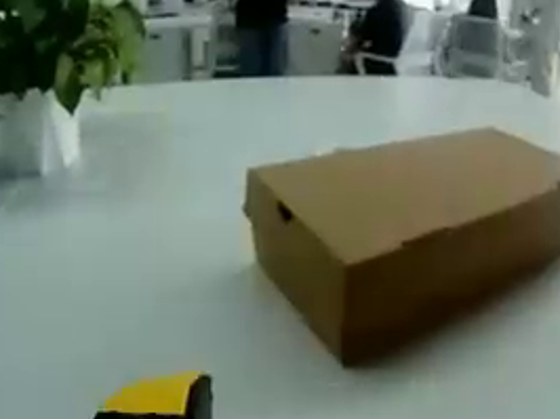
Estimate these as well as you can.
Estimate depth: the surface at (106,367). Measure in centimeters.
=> The depth is 29.9 centimeters.
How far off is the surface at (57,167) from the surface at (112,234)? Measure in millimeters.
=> 247 millimeters
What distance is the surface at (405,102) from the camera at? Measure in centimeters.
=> Close to 94.3 centimeters.
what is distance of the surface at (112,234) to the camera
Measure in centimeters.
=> Close to 46.3 centimeters.
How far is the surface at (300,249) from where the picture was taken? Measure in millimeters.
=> Estimated at 306 millimeters.
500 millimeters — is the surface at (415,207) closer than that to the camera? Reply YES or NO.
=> YES
